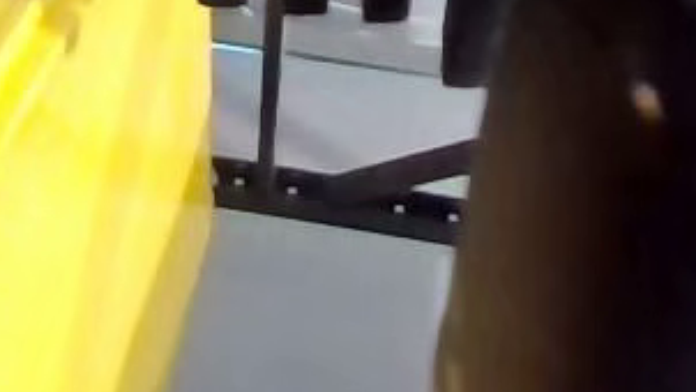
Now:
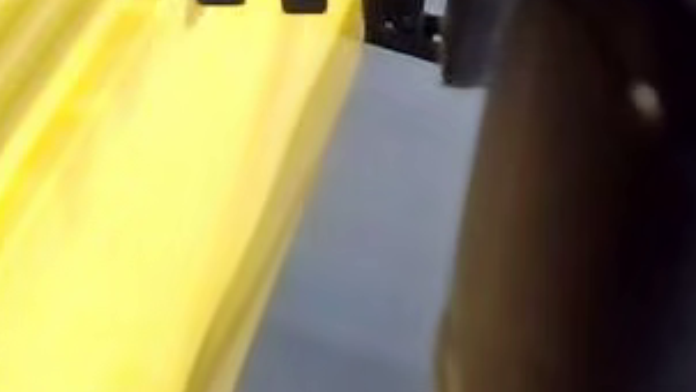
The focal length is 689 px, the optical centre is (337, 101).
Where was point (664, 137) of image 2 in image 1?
on the gripper
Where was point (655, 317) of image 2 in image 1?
on the gripper
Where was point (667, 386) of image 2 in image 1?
on the gripper
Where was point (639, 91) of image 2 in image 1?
on the gripper
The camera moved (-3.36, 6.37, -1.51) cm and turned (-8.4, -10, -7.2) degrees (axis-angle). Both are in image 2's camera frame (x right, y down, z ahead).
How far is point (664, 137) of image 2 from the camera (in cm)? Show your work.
Match in image 1: it moves with the camera, so can't triangulate
Depth ≈ 4.5 cm
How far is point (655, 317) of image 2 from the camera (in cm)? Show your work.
Match in image 1: it moves with the camera, so can't triangulate
Depth ≈ 4.8 cm
